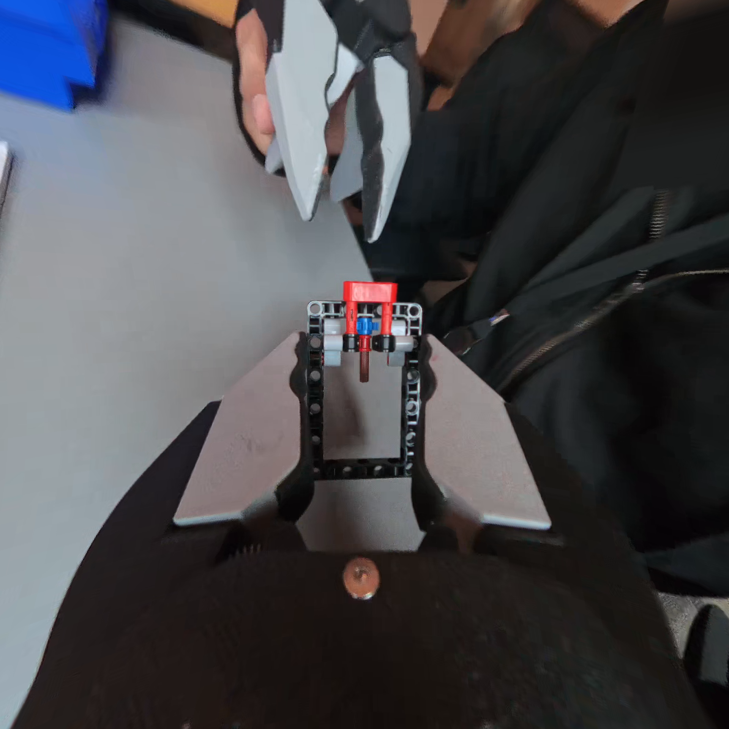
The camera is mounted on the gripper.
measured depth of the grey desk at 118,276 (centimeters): 19
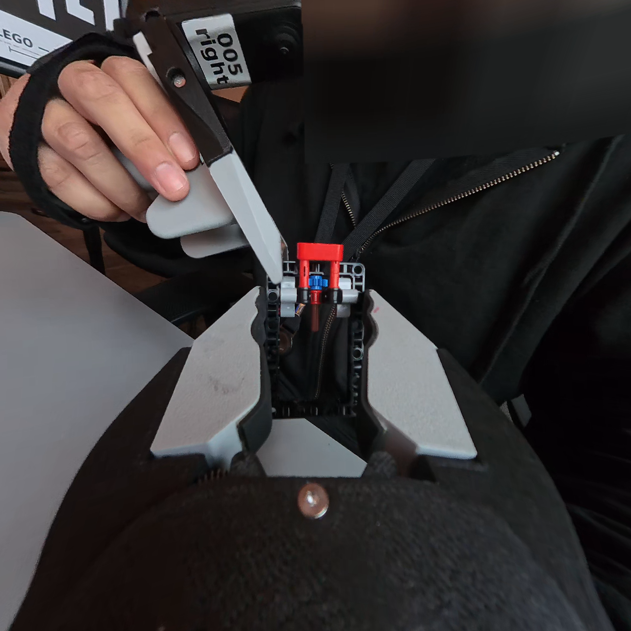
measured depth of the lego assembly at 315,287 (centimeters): 14
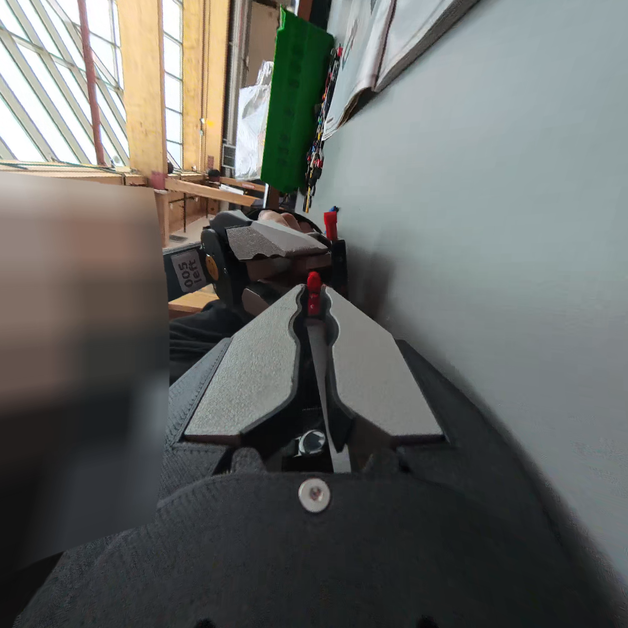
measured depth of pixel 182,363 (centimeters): 39
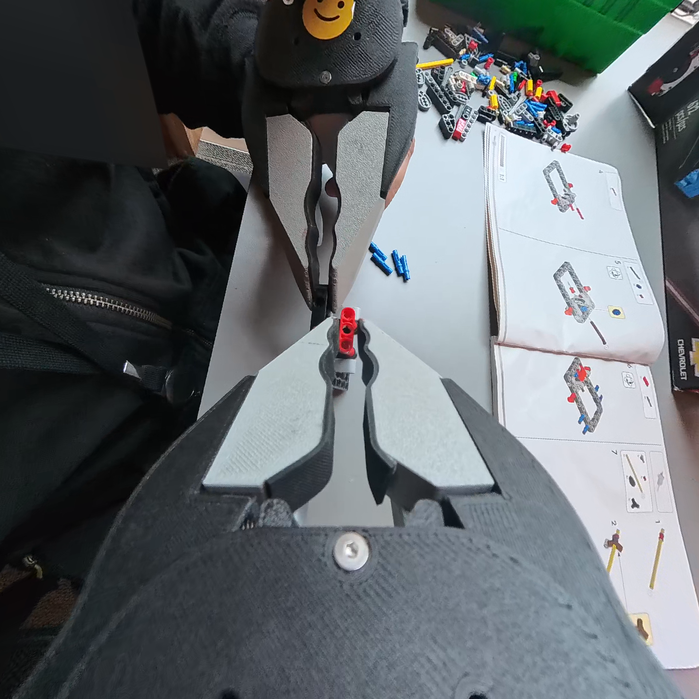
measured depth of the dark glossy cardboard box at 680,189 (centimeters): 36
